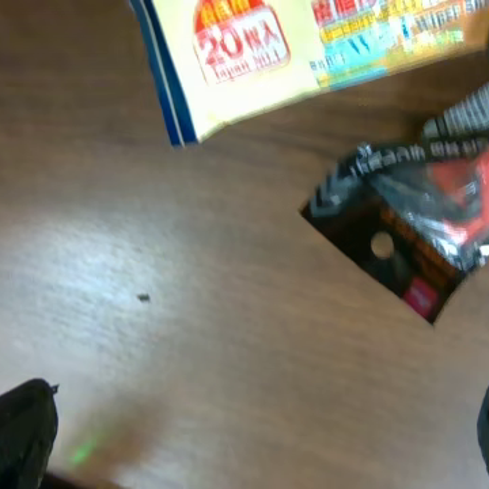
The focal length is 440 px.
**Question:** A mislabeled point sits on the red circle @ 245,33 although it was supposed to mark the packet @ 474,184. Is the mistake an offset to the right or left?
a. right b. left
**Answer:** b. left

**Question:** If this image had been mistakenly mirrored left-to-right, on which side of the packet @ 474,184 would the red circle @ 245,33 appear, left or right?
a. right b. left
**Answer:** a. right

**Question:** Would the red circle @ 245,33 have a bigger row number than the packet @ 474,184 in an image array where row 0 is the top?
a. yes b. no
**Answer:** b. no

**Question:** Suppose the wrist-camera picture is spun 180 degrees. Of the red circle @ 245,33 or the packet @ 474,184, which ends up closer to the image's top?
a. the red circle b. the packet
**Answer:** b. the packet

